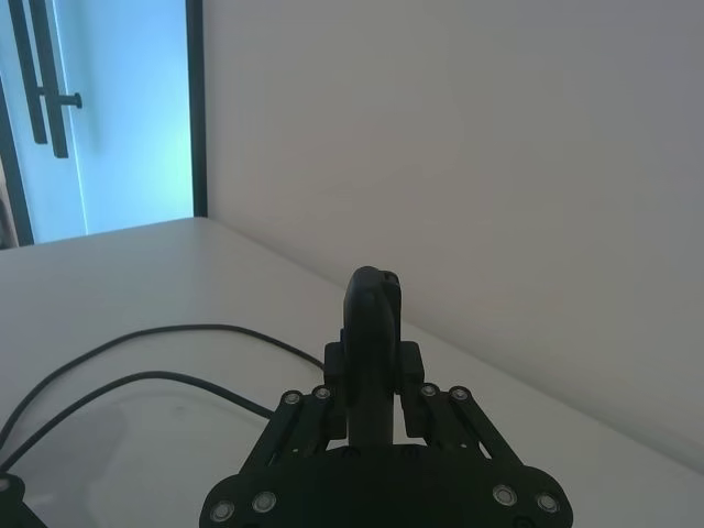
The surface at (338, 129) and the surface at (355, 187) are 7 cm apart.
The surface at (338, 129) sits 51 cm from the camera.
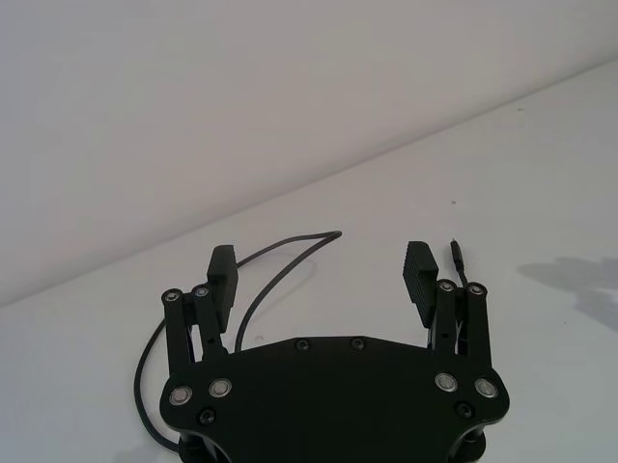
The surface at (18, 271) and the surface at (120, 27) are 29 cm apart.
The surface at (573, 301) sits 31 cm from the camera.
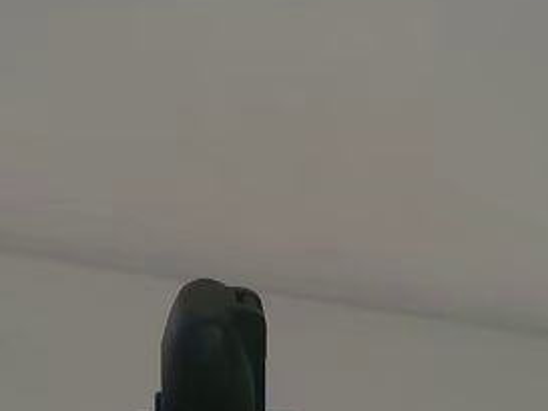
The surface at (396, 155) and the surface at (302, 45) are 10 cm apart.
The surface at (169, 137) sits 59 cm from the camera.
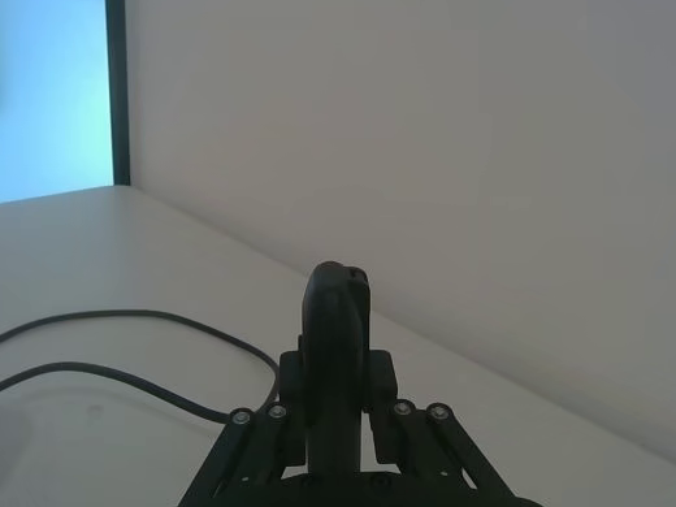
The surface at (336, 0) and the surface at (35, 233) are 37 cm apart.
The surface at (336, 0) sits 44 cm from the camera.
